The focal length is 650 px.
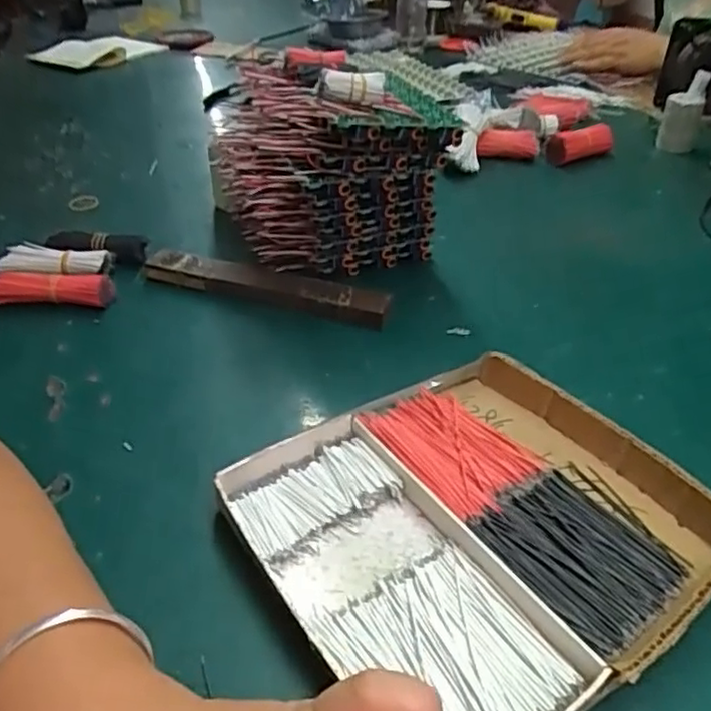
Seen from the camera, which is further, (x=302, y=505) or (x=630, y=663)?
(x=302, y=505)

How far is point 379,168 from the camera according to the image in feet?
1.607

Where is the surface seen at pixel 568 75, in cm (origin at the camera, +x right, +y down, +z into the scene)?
(33.5, -44.1, 101.6)

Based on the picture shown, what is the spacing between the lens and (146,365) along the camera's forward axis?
0.462 m

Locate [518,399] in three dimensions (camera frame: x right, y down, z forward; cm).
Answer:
(10.4, 2.8, 41.8)

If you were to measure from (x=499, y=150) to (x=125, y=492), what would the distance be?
1.939ft

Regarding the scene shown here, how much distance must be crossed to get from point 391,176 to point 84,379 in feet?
0.875

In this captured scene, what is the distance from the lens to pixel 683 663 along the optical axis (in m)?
0.288

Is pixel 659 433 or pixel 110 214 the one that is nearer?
pixel 659 433

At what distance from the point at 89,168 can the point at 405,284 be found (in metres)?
0.413

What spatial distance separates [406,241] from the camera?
0.555 meters

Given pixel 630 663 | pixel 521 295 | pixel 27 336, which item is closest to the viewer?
pixel 630 663

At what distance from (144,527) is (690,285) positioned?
0.473 meters

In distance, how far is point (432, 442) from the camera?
0.382 meters

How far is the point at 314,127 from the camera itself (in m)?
0.466

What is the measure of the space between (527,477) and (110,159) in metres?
0.608

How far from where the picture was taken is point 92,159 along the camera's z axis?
2.417ft

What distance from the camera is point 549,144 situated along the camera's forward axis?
75.6 centimetres

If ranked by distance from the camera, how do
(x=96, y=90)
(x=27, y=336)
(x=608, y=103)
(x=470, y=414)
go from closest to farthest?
1. (x=470, y=414)
2. (x=27, y=336)
3. (x=608, y=103)
4. (x=96, y=90)

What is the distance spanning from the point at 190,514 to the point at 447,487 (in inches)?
5.49

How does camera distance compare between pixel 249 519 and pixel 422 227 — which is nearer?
pixel 249 519

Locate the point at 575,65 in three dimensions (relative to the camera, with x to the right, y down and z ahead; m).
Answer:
(0.346, -0.456, 1.016)

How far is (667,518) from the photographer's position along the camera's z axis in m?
0.350
